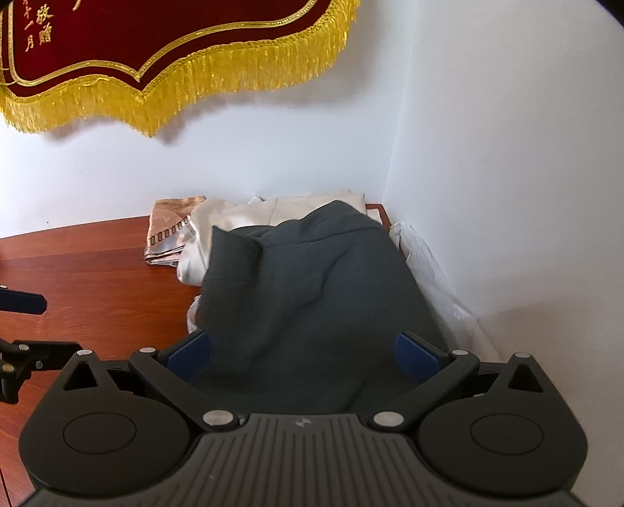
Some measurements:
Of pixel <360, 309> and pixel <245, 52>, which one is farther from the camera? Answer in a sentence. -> Between pixel <245, 52> and pixel <360, 309>, the greater distance from the camera belongs to pixel <245, 52>.
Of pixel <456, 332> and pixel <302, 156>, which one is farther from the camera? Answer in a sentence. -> Between pixel <302, 156> and pixel <456, 332>, the greater distance from the camera belongs to pixel <302, 156>.
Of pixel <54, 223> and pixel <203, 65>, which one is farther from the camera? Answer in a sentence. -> Between pixel <203, 65> and pixel <54, 223>, the greater distance from the camera belongs to pixel <54, 223>.
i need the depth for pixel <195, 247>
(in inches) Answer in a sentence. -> Measured from the camera, pixel <195, 247> is 15.4 inches away.
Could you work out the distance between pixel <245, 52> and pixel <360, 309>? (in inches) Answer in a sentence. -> The real-world distance between pixel <245, 52> and pixel <360, 309> is approximately 15.5 inches.
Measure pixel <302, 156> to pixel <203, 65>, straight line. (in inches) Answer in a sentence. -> A straight line from pixel <302, 156> to pixel <203, 65> would be 9.7 inches long.
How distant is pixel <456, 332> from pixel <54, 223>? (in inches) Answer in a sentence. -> A straight line from pixel <54, 223> to pixel <456, 332> would be 33.9 inches long.
